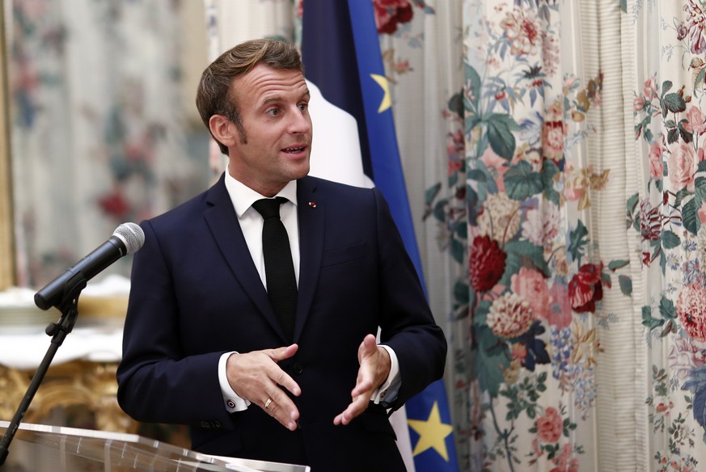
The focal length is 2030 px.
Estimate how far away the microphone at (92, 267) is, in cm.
282.9
